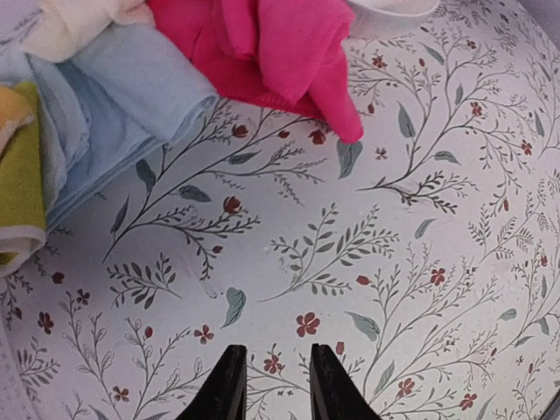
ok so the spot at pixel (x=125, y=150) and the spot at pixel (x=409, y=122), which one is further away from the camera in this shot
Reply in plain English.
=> Of the pair the spot at pixel (x=125, y=150) and the spot at pixel (x=409, y=122), the one farther out is the spot at pixel (x=409, y=122).
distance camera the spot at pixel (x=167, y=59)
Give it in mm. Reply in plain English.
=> The distance from the camera to the spot at pixel (x=167, y=59) is 170mm.
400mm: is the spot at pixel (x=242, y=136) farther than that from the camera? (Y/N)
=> N
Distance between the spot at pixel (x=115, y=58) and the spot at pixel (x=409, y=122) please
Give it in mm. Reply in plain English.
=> The straight-line distance between the spot at pixel (x=115, y=58) and the spot at pixel (x=409, y=122) is 228mm.
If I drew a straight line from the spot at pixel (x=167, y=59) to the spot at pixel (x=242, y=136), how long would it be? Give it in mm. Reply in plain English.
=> Taking depth into account, the spot at pixel (x=167, y=59) and the spot at pixel (x=242, y=136) are 75mm apart.
